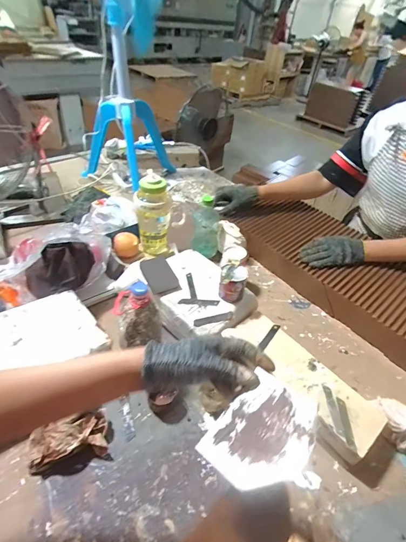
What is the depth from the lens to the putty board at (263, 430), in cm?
33.2
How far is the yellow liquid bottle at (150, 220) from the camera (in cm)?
87.5
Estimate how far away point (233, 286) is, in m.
0.70
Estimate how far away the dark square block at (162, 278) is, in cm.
76.7
